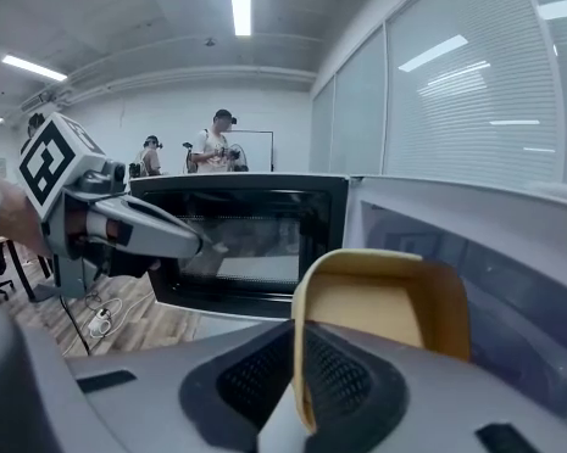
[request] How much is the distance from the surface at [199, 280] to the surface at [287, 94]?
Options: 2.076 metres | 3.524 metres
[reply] 3.524 metres
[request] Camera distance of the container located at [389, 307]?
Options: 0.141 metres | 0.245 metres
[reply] 0.141 metres
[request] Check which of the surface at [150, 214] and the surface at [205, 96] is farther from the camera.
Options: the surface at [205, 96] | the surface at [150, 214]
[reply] the surface at [205, 96]
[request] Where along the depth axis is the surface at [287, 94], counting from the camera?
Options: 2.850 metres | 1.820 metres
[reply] 2.850 metres
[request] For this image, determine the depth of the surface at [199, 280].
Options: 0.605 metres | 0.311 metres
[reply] 0.311 metres
